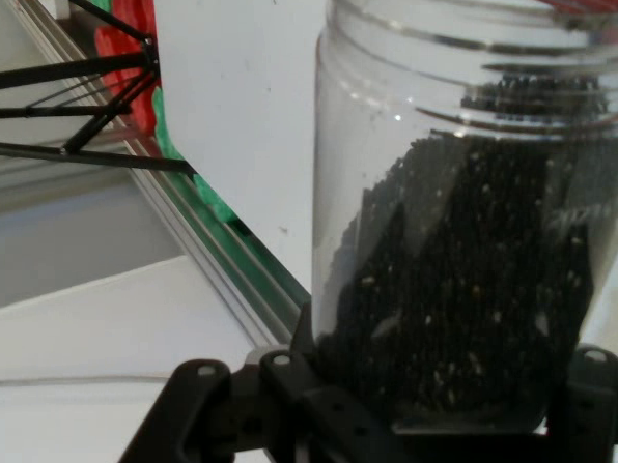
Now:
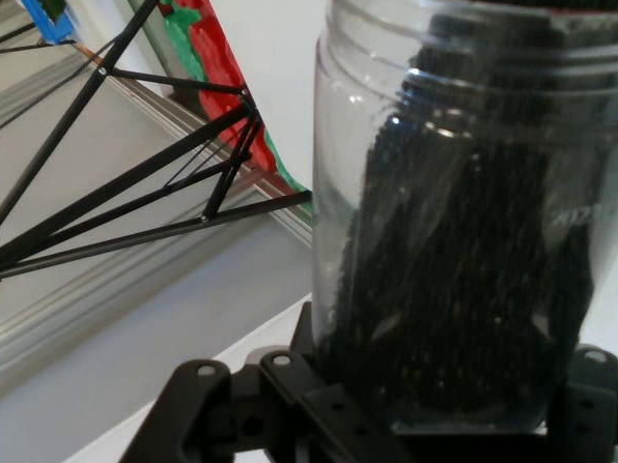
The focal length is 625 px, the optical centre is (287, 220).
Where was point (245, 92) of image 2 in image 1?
[149, 42]
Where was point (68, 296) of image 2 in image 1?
out of view
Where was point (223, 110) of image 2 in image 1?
[116, 51]
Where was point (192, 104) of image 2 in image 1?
[78, 34]
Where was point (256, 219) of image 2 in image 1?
[114, 176]
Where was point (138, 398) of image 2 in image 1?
out of view
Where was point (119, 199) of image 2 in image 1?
out of view
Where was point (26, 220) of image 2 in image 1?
out of view
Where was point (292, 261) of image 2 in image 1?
[139, 229]
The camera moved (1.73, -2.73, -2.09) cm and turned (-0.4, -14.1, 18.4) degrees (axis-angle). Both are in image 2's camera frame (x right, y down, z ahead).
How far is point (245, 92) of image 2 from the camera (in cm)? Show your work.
Same point in image 1: (149, 42)
Lens distortion: small
Corrected for the turn = (149, 42) rotated by (0.4, 14.1, -18.4) degrees = (254, 70)
Disparity in y = 70 - 92 = -22 px
Pixels from centre = 70 - 220 = -150 px
Depth = (focal length * move down - pixels from centre * move ahead) / disparity = (625 * (-2.73) - (-150) * (-2.09)) / (-22) = (-1706.25 - 313.5) / (-22) = -2019.75 / (-22) = 91.8 cm
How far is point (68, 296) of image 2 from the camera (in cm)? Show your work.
Same point in image 1: out of view, so can't triangulate
Depth ≈ 108.3 cm
